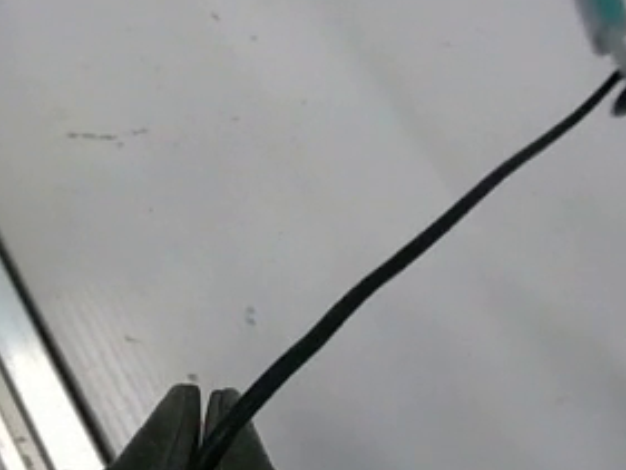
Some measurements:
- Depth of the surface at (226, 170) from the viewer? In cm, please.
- Approx. 43.7 centimeters.
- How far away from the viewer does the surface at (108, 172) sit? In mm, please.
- Approx. 426 millimeters.
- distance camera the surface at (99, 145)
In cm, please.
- Approx. 43.3 centimeters.
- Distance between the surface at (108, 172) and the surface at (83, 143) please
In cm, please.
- Approx. 2.2 centimeters.
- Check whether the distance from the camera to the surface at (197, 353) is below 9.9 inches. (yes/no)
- No.
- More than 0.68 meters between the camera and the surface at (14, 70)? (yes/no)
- No.
